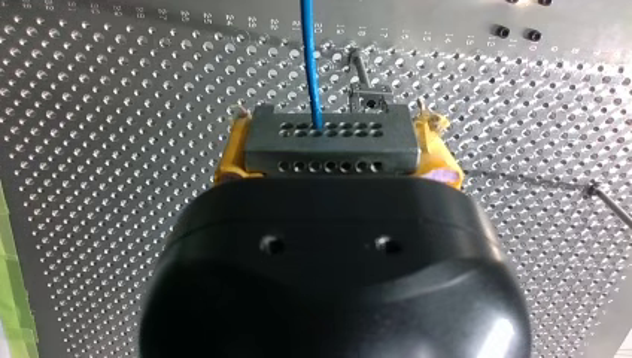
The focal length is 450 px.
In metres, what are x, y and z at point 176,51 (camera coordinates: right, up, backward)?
(-0.129, 0.124, -0.419)

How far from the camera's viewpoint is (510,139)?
0.46m

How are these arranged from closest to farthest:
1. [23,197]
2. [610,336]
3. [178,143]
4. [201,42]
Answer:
[201,42]
[178,143]
[23,197]
[610,336]

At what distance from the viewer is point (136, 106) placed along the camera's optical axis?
44.6 cm

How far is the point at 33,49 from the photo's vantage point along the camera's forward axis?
1.372ft

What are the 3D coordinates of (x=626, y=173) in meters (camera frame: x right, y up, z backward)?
(0.336, 0.011, -0.483)

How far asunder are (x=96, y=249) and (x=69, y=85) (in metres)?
0.20

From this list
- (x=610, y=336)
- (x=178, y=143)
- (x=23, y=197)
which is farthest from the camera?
(x=610, y=336)

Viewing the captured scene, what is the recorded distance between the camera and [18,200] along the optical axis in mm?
503

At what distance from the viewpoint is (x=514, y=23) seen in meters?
0.41

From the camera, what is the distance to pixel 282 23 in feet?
1.33

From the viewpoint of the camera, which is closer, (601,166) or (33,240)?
(601,166)

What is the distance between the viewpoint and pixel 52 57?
1.384 ft

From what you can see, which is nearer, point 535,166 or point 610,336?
point 535,166

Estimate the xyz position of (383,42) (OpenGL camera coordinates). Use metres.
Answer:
(0.064, 0.131, -0.414)

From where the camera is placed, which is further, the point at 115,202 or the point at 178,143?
the point at 115,202

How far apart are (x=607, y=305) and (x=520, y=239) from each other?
0.17 m

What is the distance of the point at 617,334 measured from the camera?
1.999ft

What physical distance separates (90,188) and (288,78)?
255mm

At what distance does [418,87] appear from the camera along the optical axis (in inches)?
17.27

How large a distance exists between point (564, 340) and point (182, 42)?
612mm

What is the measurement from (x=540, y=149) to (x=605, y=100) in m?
0.07

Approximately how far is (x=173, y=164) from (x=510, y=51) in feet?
1.16
